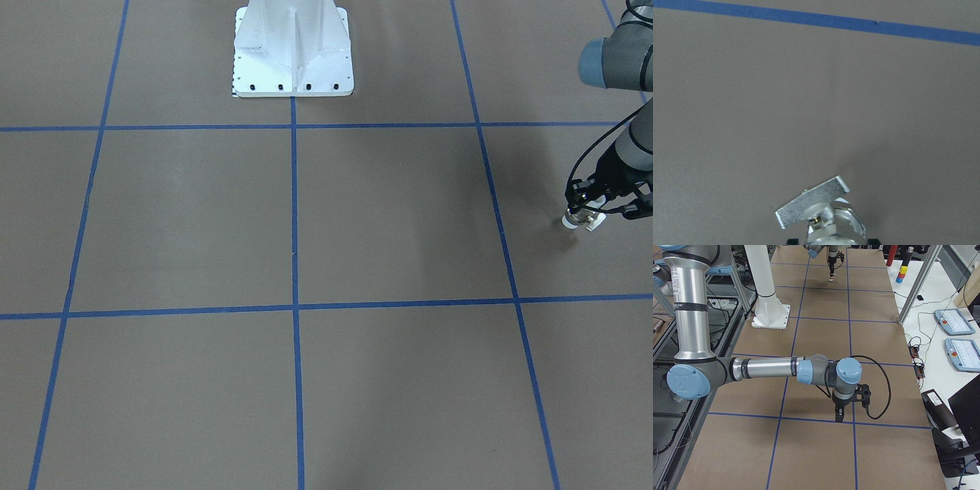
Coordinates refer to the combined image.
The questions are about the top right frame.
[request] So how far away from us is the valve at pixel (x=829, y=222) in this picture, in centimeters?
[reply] Close to 14.3 cm.
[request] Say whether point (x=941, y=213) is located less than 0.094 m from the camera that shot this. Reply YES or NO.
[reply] NO
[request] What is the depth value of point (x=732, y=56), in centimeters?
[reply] 20.6 cm, roughly.
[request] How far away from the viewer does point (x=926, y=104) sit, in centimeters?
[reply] Somewhere near 19.6 cm.
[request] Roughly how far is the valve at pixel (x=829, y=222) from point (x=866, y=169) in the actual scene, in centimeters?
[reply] Around 7.0 cm, point to point.
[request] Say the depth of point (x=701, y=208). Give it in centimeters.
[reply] Looks like 21.3 cm.
